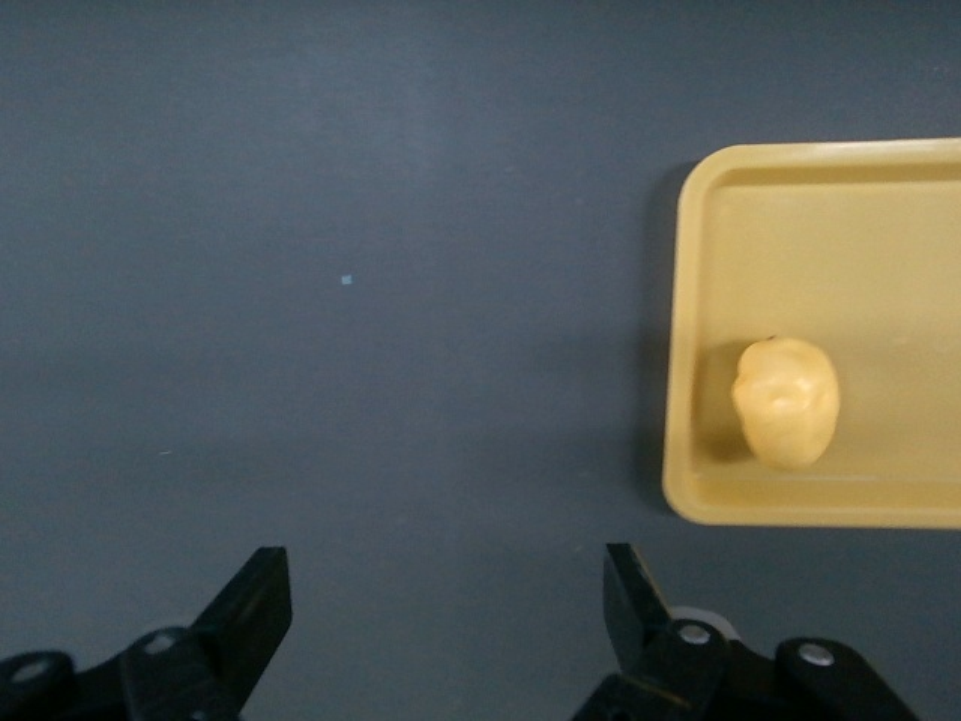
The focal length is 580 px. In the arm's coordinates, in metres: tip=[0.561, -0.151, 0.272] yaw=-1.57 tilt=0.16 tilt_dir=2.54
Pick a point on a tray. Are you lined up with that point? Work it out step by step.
Tray: at (826, 244)
Where the gripper would land: (505, 366)
Offset right in the picture: about 0.223 m
Offset up in the picture: about 0.088 m
Picture right, in the arm's axes = (cos(yaw), sin(yaw)) = (cos(-1.57), sin(-1.57)) = (0.001, -1.000)
Picture up, in the arm's axes = (-sin(yaw), cos(yaw)) = (1.000, 0.001)
Move = offset right * picture right + offset up * picture up = 0.223 * (0.001, -1.000) + 0.088 * (1.000, 0.001) = (0.088, -0.223) m
New position = tip + move = (0.561, -0.151) + (0.088, -0.223) = (0.649, -0.374) m
Distance to move = sqrt(0.088^2 + (-0.223)^2) = 0.240 m
Lined up (within 0.02 m)? 0.240 >= 0.02, so no
